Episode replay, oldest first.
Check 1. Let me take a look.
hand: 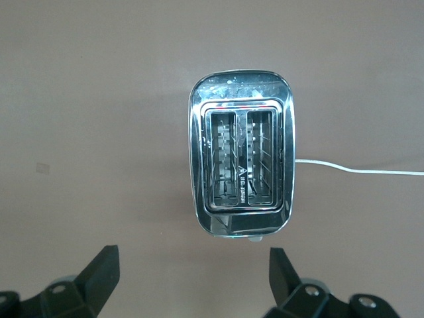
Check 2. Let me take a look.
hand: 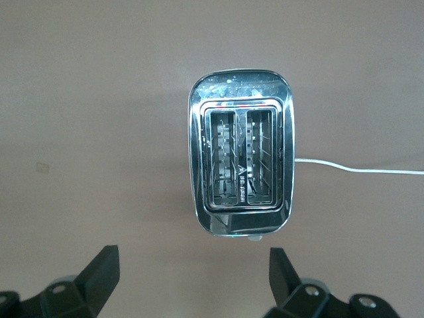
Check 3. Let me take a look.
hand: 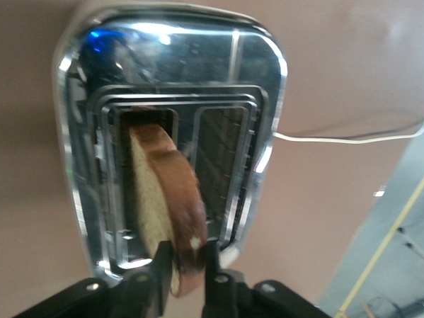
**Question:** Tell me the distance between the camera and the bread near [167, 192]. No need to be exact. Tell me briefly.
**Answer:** It's 6 inches away.

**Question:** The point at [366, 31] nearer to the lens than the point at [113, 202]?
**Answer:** nope

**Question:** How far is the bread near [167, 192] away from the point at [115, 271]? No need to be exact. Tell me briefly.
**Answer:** About 5 inches apart.

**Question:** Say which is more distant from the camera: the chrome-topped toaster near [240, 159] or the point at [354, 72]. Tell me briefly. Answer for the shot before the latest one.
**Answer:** My answer is the point at [354, 72].

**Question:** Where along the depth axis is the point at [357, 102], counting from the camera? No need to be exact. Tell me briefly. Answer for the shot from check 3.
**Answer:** It's about 20 inches away.

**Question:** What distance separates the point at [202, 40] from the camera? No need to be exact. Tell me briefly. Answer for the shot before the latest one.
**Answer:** About 21 inches from the camera.

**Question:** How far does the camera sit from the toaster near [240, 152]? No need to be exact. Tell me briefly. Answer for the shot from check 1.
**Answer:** Around 15 inches.

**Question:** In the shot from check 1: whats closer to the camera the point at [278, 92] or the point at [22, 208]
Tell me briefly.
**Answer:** The point at [278, 92] is in front.

